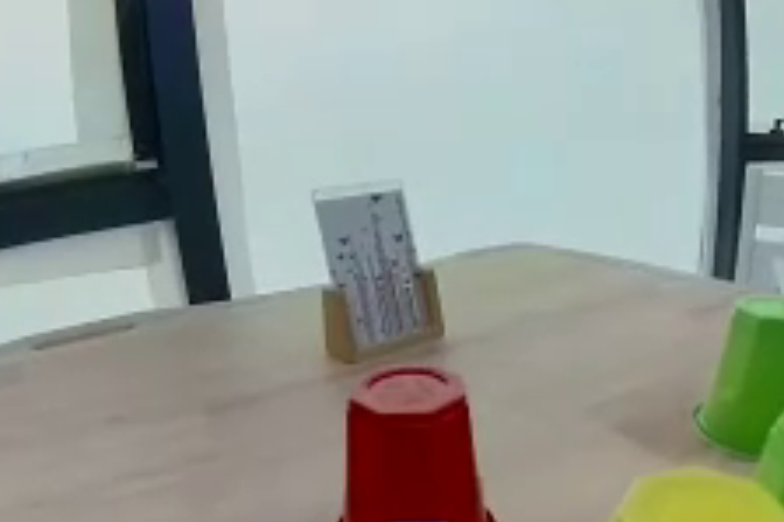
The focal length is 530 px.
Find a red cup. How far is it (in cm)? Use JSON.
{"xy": [407, 436], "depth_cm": 18.8}
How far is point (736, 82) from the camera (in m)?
1.391
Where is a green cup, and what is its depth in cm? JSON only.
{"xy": [768, 366], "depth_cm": 23.7}
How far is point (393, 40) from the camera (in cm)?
100.8
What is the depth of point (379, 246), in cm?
45.1
